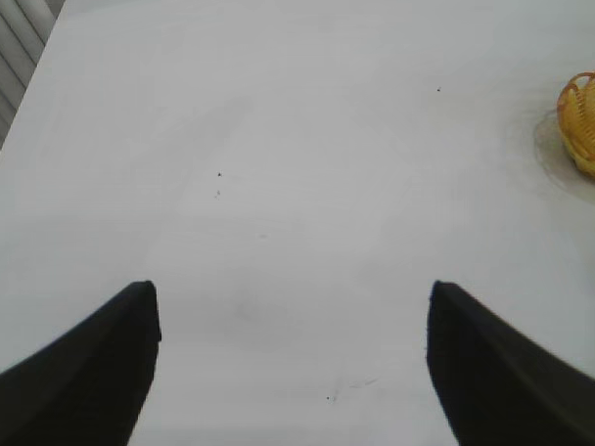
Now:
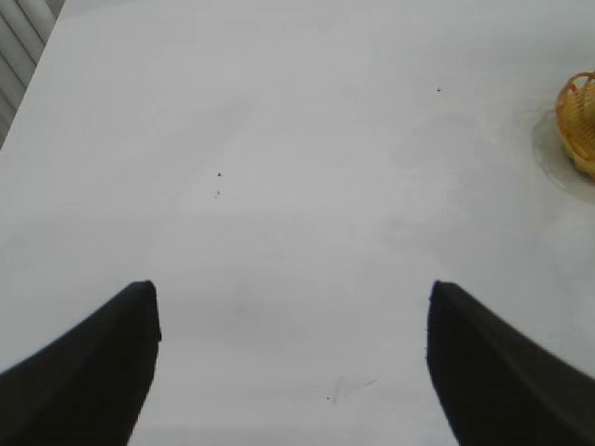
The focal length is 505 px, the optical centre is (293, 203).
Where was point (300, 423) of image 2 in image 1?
[300, 425]
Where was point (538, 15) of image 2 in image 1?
[539, 15]
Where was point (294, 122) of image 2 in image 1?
[294, 122]
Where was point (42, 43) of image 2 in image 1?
[42, 43]
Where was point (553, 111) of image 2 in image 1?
[554, 111]
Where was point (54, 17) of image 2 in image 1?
[54, 17]
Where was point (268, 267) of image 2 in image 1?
[268, 267]
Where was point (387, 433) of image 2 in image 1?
[387, 434]
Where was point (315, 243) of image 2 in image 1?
[315, 243]
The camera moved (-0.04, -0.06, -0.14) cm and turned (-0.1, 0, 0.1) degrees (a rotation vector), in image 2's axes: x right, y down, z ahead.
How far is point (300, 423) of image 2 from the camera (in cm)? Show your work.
Match in image 1: (300, 425)
Lens distortion: small
Corrected for the turn = (300, 425) rotated by (0.1, 0, -0.1) degrees = (300, 424)
Shift in y = 424 − 423 = 1 px, too small to triangulate
Estimated depth ≈ 31.7 cm
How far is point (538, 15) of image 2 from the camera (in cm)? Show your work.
Match in image 1: (539, 15)
Lens distortion: small
Corrected for the turn = (539, 15) rotated by (0.1, 0, -0.1) degrees = (539, 14)
Shift in x = 539 − 538 = 1 px, too small to triangulate
Estimated depth ≈ 54.8 cm
